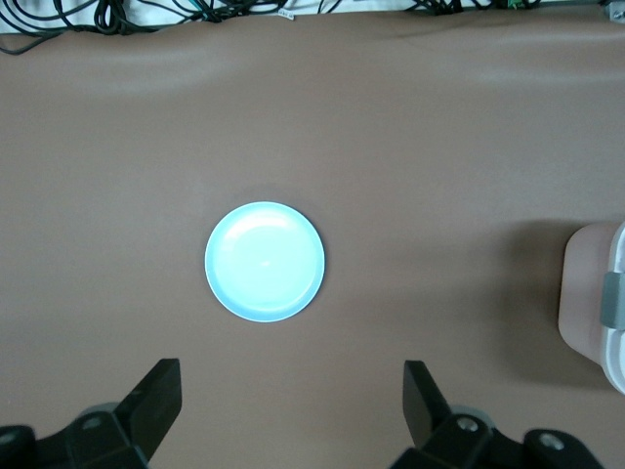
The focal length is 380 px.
Question: aim check on the light blue plate @ (x=266, y=259), tolerance 3 cm
Answer: no

Question: How far forward, along the gripper's axis, is the light blue plate @ (x=266, y=259) from the tips of the jaws?
Answer: Approximately 43.0 cm.

